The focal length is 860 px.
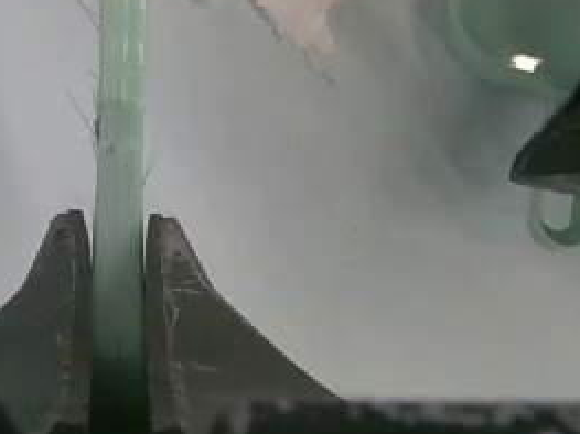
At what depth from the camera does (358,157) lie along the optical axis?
454mm

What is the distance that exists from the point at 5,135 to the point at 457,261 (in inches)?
9.46

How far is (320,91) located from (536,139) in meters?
0.125

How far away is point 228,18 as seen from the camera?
45.6cm

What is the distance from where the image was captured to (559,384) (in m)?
0.452

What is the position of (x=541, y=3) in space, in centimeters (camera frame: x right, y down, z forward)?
(13.0, -11.3, 47.0)

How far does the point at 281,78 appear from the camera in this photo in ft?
1.493

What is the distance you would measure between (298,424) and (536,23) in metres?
0.458

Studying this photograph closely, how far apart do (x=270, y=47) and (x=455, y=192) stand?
0.120 m

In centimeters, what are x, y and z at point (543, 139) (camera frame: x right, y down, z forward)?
(9.9, -3.2, 36.3)

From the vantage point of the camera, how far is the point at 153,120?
0.447m

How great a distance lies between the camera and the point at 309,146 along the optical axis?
17.84 inches

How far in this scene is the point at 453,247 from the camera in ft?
1.490

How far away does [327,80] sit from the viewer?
45.7 cm

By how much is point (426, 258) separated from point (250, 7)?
15.8 cm

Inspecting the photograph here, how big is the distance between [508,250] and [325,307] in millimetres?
95

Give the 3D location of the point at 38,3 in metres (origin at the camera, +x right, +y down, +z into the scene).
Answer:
(-0.136, -0.116, 0.448)

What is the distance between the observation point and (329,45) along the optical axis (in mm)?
459
